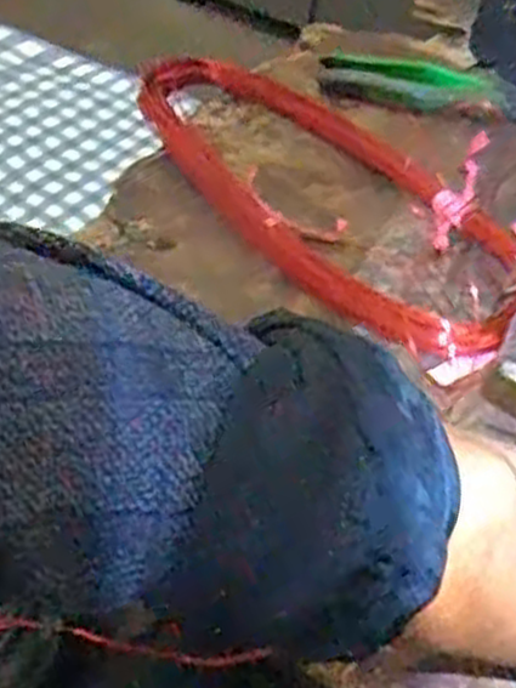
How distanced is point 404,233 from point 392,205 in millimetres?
25

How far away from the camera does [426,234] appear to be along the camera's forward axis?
0.599 metres

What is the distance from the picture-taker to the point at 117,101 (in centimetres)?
105.6

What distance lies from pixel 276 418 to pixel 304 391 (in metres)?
0.011

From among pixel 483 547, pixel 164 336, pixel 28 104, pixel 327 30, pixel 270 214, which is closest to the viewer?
pixel 164 336

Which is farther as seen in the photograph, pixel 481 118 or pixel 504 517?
pixel 481 118

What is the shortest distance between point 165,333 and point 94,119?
0.831m

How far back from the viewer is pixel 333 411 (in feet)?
0.873

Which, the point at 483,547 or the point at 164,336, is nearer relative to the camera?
the point at 164,336

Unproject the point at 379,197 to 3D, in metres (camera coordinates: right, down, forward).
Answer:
(0.079, -0.096, 0.624)

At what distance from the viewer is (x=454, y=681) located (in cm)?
40.7

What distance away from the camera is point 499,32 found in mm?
737

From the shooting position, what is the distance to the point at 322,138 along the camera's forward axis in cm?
65.2

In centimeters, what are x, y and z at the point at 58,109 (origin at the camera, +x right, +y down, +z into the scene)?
(-22.0, -25.9, 104.4)

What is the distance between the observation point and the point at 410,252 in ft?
1.955

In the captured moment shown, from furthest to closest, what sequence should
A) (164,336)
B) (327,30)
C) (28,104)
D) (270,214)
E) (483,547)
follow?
(28,104) → (327,30) → (270,214) → (483,547) → (164,336)

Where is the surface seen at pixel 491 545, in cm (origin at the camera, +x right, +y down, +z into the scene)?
(6.8, 5.8, 29.4)

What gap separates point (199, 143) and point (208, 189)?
0.063 meters

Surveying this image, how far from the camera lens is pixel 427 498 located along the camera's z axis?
27.0 centimetres

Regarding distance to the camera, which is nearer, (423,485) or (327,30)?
(423,485)

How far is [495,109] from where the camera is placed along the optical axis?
0.717 meters

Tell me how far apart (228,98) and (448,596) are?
473 millimetres

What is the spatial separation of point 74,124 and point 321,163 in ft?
1.555
